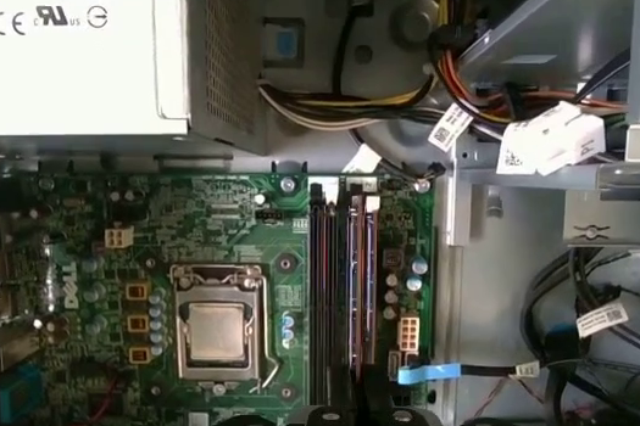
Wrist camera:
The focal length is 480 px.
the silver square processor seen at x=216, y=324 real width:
3.1 centimetres
